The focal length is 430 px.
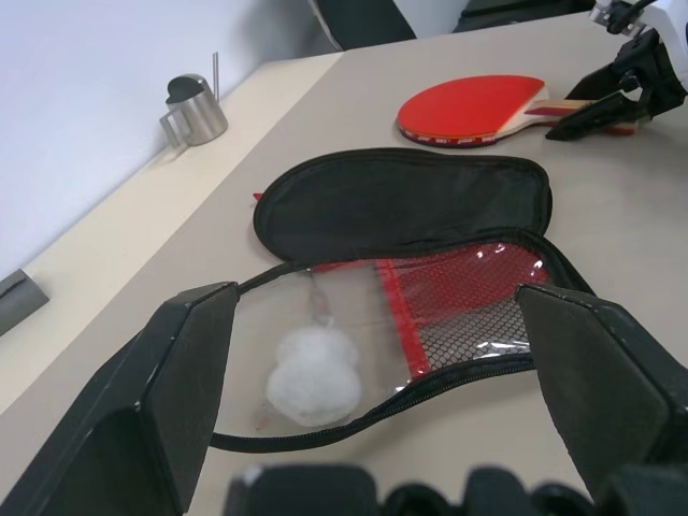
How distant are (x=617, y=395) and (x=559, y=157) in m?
0.36

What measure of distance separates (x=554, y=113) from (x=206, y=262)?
36.5 cm

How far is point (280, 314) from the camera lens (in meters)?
0.33

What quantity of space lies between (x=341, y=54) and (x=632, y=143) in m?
0.57

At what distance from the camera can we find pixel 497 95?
46.6 centimetres

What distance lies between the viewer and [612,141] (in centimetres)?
36.8

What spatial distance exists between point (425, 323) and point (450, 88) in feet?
1.19

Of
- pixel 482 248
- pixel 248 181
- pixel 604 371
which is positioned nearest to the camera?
pixel 604 371

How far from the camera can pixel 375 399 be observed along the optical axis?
242mm

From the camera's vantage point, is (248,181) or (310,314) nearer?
(310,314)

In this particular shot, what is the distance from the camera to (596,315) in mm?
74

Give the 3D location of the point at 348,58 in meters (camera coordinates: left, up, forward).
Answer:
(-0.010, 0.362, 0.754)

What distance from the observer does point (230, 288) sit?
9.9cm

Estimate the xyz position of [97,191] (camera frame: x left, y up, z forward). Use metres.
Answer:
(0.361, 0.102, 0.619)

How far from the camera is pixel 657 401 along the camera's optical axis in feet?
0.20

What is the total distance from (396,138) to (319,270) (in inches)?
8.49

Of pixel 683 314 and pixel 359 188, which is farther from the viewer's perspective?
pixel 359 188

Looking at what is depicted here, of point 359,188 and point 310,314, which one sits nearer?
point 310,314

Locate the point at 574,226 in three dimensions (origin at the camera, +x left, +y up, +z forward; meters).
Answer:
(-0.170, 0.026, 0.311)

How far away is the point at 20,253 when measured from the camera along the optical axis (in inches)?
21.29

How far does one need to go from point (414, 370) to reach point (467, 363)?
0.094ft

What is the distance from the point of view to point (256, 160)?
0.56m

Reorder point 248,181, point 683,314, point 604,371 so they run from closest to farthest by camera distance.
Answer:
1. point 604,371
2. point 683,314
3. point 248,181
